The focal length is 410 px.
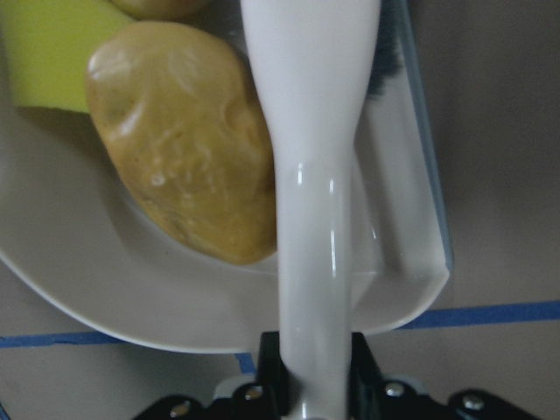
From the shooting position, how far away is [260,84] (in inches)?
4.80

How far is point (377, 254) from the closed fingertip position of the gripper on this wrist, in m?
0.057

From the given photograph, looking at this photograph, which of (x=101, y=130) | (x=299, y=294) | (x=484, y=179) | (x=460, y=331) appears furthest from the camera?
(x=460, y=331)

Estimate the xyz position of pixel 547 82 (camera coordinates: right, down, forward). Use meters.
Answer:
(0.095, -0.046, 0.144)

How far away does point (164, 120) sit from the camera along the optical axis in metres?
0.130

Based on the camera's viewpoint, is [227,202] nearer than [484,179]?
Yes

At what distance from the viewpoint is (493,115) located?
0.153m

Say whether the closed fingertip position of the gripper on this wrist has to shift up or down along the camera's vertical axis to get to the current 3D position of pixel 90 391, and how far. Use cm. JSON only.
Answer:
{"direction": "down", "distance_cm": 7.0}

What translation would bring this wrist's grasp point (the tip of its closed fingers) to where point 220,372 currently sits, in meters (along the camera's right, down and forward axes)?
(-0.049, 0.040, 0.085)

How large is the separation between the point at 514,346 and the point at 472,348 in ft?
0.061

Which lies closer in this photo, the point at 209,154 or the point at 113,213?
the point at 209,154

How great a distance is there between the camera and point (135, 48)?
0.128 meters

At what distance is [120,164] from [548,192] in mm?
162

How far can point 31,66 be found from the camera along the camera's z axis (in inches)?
6.18

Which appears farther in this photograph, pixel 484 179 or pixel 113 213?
pixel 113 213

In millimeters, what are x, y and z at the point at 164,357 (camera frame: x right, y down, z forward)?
(-73, 91, 254)

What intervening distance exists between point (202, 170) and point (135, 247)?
95 millimetres

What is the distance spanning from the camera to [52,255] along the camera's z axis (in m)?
0.174

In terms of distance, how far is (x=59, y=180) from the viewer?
18.8 cm

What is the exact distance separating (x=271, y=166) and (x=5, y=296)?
0.785ft

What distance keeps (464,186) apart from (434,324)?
2.76 inches

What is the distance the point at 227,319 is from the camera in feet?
0.626

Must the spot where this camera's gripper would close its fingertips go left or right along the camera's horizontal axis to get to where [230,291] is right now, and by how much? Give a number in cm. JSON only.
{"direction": "left", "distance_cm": 3.7}

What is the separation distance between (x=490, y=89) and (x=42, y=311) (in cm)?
28.5

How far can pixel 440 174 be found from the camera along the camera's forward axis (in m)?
0.167

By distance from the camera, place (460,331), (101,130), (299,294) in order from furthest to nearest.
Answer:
(460,331) > (101,130) > (299,294)

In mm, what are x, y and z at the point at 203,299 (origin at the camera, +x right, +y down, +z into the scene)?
(-38, 43, 199)
